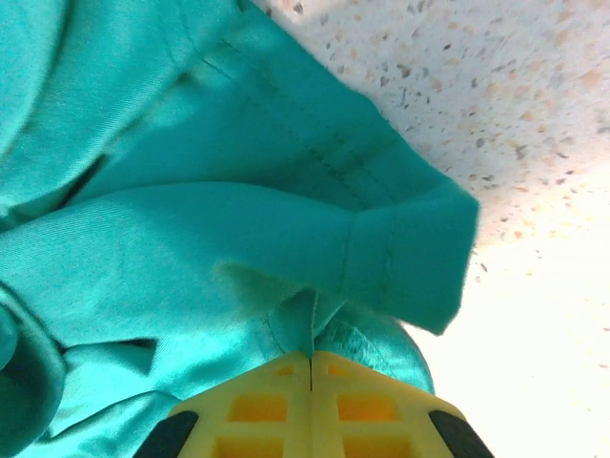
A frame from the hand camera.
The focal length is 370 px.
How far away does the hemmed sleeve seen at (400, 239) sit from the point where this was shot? Depth: 9.3 cm.
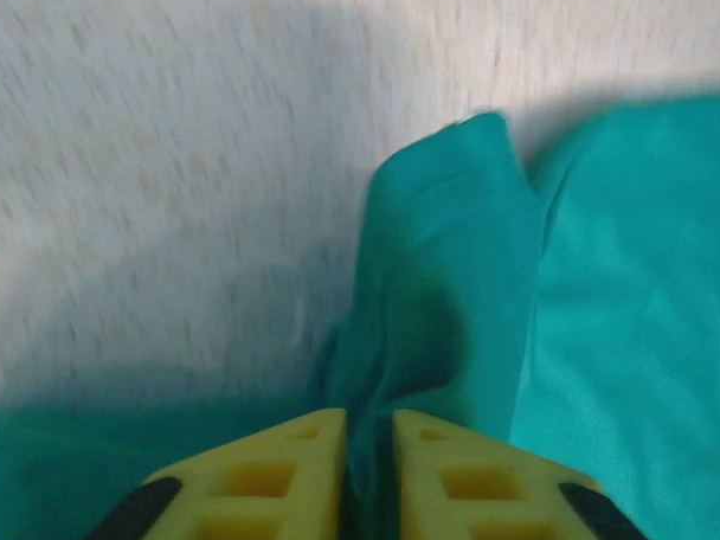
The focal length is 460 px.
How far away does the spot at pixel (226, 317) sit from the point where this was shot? Depth: 17.8 cm.
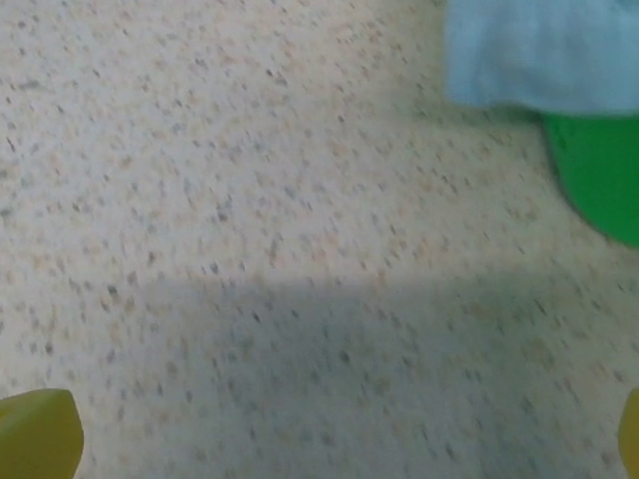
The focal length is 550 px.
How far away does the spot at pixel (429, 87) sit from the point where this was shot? Depth: 22.7 cm.
